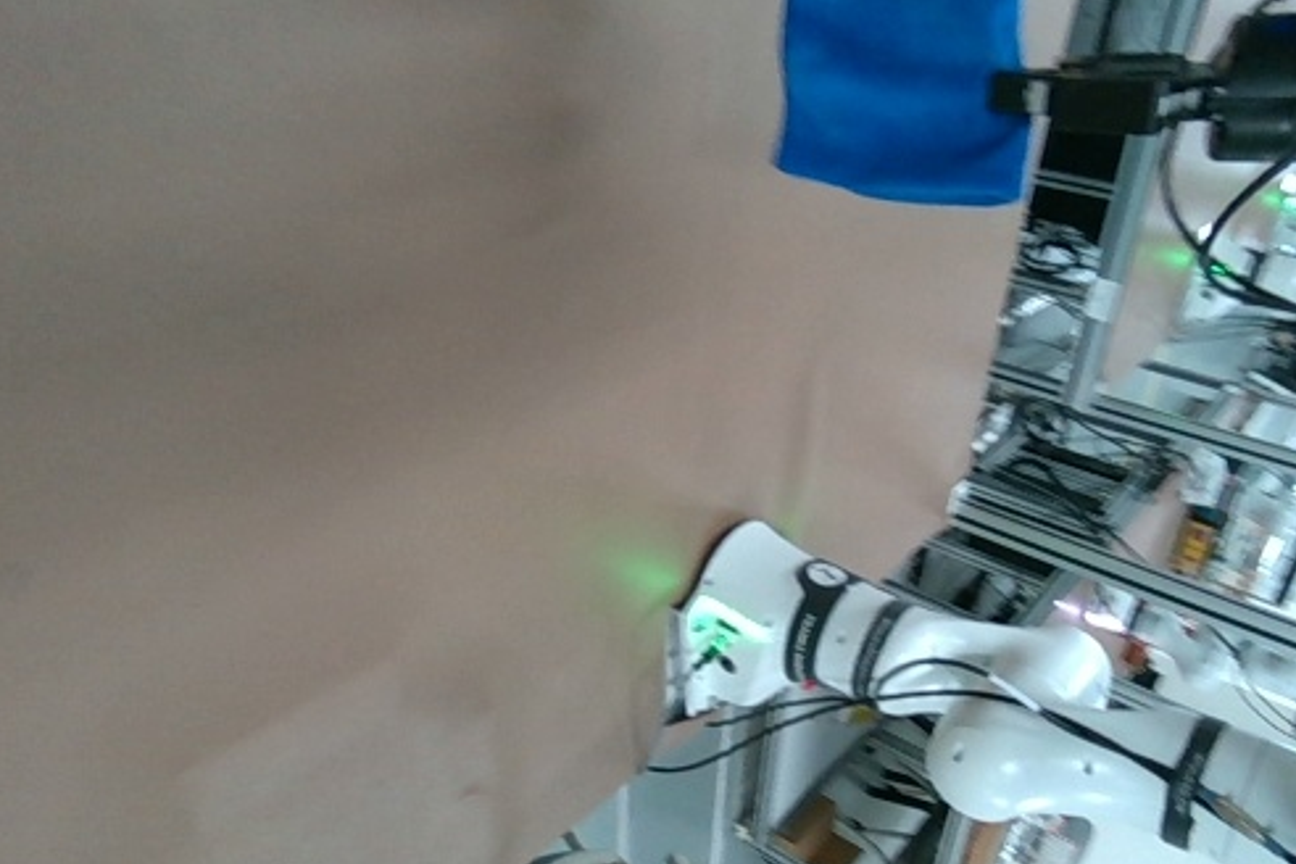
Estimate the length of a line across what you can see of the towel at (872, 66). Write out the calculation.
Real size ≈ 12.3 cm
Opposite edges: (783, 65), (1020, 70)
Size in the image = √((1020 − 783)² + (70 − 65)²) = 237 px
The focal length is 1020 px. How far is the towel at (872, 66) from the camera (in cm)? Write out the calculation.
Depth = focal length × real size ÷ size in the image = 1020 × 12.3 ÷ 237 = 52.9 cm
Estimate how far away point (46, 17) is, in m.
0.429
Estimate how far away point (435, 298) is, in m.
0.648
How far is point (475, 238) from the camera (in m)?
0.657
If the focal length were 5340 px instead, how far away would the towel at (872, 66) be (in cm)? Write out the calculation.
Depth = focal length × real size ÷ size in the image = 5340 × 12.3 ÷ 237 = 277.1 cm
